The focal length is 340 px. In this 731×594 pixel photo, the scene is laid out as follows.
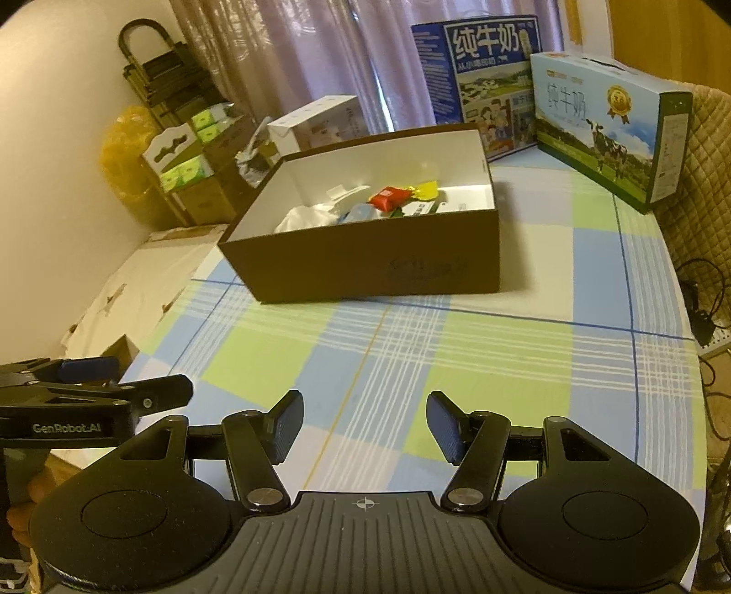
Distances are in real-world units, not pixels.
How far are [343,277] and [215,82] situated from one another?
79.61 inches

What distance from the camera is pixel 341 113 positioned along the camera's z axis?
66.6cm

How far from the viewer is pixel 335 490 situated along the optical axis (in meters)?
0.296

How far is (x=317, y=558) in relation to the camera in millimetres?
42

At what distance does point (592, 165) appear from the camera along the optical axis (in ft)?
1.482

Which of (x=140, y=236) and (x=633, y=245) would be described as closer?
(x=633, y=245)

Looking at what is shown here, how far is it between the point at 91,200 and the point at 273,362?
1.659 metres

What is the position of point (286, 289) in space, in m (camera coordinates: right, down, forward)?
(-0.108, -0.037, 0.462)

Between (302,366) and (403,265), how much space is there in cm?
16.9

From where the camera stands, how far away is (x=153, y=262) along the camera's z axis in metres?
1.384

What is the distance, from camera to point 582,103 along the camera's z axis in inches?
15.42

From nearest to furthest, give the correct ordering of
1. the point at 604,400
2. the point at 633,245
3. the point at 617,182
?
the point at 604,400, the point at 633,245, the point at 617,182

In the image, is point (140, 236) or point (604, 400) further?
point (140, 236)

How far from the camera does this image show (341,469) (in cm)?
30.9

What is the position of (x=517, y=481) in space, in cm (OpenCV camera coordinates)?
(12.9, 14.1, 24.7)

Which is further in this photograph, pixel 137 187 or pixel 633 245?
pixel 137 187

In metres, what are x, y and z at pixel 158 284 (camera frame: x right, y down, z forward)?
(-0.859, -0.133, 1.232)

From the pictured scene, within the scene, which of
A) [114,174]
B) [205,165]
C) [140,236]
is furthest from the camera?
[140,236]

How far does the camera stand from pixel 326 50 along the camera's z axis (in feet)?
4.203

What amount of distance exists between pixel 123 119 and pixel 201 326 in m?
1.523

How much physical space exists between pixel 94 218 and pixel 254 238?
1.611 meters

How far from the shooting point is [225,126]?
1301 millimetres

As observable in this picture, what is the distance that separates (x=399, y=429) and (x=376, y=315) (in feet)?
0.505
